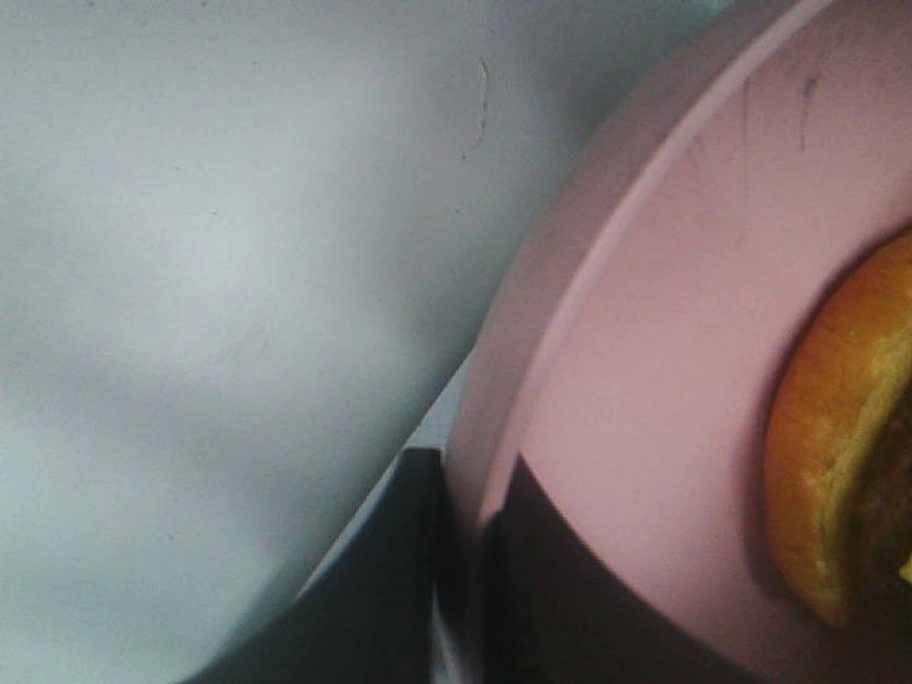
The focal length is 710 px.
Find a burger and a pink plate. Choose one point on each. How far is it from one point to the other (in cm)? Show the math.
Burger: pixel (827, 470), depth ≈ 13.2 cm
Pink plate: pixel (641, 356), depth ≈ 12.0 cm
Gap in the image plane ≈ 4.3 cm
Depth gap = 13.2 - 12.0 = 1.2 cm
Distance = sqrt(gap in the image plane^2 + depth gap^2) = sqrt(4.3^2 + 1.2^2) = 4.5 cm
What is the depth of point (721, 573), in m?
0.14
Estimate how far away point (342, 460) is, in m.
0.24
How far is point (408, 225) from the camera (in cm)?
22.5
